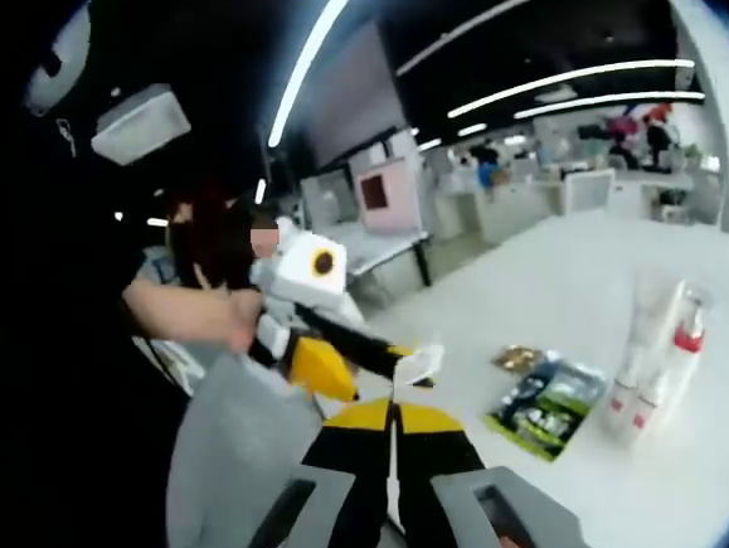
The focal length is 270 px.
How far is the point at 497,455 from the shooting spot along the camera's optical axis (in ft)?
0.72

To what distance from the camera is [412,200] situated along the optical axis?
0.74 meters

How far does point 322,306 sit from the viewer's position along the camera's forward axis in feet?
0.82

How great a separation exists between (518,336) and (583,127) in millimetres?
4238

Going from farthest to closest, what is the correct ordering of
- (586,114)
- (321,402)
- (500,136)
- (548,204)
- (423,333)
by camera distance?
(500,136)
(586,114)
(548,204)
(423,333)
(321,402)

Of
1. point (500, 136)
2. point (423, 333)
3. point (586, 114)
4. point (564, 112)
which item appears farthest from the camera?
point (500, 136)

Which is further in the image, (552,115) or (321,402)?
(552,115)

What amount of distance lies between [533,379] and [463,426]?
0.388 feet

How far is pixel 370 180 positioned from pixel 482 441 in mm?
833

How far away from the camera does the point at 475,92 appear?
345.2 cm

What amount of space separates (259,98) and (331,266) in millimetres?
3349

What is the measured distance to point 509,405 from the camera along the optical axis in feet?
0.91

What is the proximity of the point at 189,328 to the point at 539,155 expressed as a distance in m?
4.53

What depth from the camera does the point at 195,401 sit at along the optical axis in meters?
0.21

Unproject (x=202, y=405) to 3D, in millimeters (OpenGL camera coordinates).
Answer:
(-172, -133, -216)

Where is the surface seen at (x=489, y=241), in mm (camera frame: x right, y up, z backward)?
(1414, 380, -2801)

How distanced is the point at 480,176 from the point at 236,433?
3193mm

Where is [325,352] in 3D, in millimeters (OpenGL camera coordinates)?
(-25, -48, -160)

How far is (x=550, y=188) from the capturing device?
1972mm

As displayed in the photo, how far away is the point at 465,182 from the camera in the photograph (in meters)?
2.91

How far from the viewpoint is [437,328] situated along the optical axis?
1.729 feet

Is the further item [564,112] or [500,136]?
[500,136]

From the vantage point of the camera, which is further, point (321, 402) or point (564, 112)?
point (564, 112)
